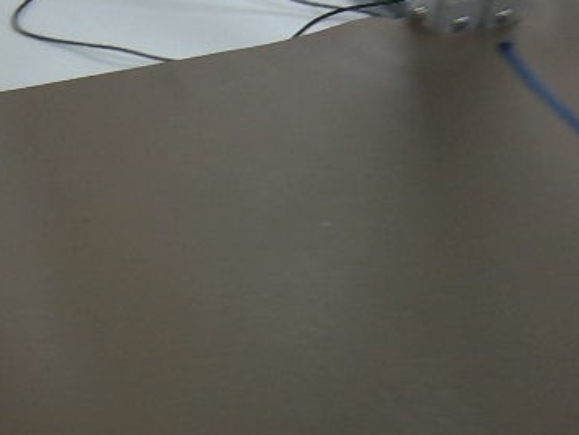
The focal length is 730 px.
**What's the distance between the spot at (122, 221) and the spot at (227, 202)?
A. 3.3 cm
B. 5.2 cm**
B. 5.2 cm

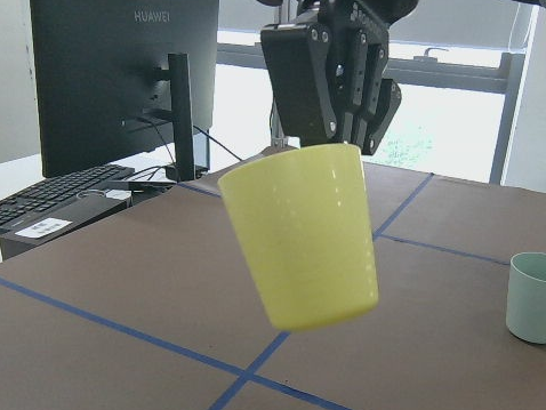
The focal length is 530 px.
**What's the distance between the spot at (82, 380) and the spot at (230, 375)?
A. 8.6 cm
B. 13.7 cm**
B. 13.7 cm

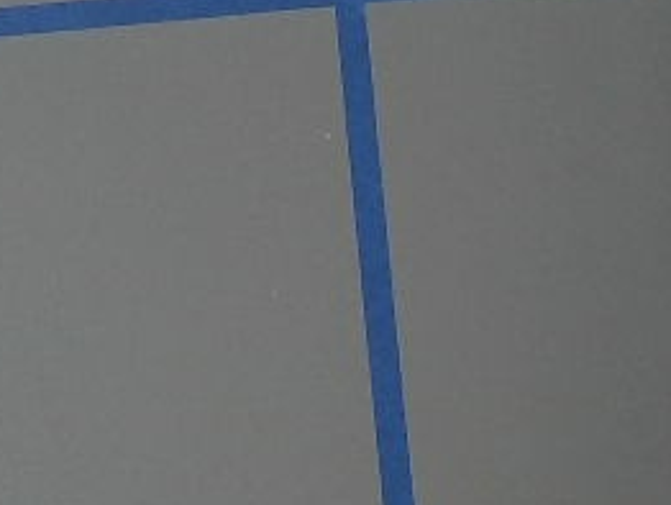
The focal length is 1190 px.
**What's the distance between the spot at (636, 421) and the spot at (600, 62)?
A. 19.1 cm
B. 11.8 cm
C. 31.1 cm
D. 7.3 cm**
B. 11.8 cm

